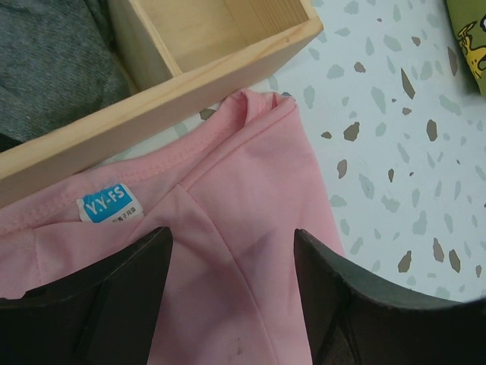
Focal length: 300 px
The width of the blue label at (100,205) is 0.012 m.
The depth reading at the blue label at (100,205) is 0.136 m.
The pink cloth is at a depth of 0.156 m.
